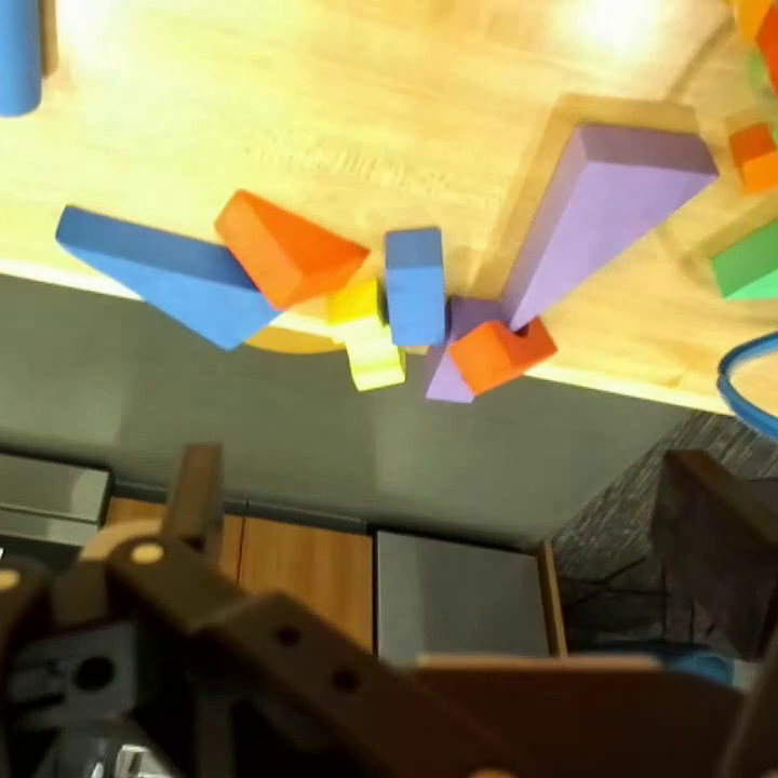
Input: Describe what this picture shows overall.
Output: Colourful blocks in shades such as blue, orange, yellow, purple and green are spread over a pale wooden tabletop, many of them clustered near its edge. Dark gripper parts fill much of the lower part of the view, with wood-toned and grey panels visible beyond the table.
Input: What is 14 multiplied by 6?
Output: 84
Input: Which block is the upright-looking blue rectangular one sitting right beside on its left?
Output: It is right next to a yellow block.
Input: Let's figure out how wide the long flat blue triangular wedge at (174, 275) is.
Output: 51 mm
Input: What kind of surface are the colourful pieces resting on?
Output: They are resting on a light-coloured wooden surface.
